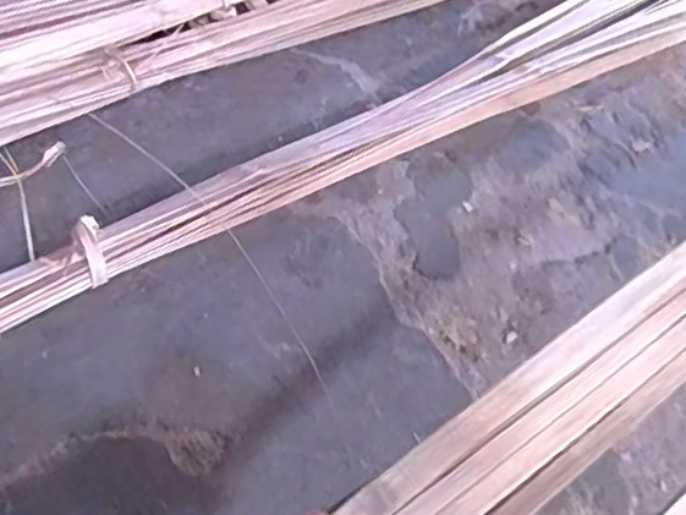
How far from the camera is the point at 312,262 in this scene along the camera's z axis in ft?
2.482

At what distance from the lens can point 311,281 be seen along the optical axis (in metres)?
0.745

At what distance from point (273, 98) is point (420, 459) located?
18.51 inches

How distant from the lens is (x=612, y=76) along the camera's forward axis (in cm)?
99.5

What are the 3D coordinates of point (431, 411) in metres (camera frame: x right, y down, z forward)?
(0.077, 0.138, 0.680)

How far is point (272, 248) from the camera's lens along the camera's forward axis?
74.9cm

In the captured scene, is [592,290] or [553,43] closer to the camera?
[592,290]

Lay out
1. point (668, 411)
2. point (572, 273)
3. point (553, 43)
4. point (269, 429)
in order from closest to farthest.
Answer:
point (269, 429), point (668, 411), point (572, 273), point (553, 43)

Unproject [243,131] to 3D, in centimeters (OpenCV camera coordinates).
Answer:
(-12.0, -15.0, 84.5)

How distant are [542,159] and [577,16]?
256 mm

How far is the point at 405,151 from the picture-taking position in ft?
2.806

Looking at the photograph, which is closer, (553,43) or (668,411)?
(668,411)

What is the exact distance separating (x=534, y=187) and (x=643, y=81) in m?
0.262

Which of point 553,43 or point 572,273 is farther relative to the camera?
point 553,43

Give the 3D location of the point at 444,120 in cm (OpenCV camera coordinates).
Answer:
(11.8, -16.5, 87.6)

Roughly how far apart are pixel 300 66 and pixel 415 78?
15.8 cm

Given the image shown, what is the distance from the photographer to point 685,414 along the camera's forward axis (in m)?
0.731

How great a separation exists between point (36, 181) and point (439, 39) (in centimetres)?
55.4

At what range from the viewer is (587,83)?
97.8cm

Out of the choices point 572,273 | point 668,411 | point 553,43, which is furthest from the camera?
point 553,43

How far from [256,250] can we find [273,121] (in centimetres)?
18.8

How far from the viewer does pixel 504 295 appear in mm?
784

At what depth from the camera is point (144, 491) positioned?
60.5 centimetres
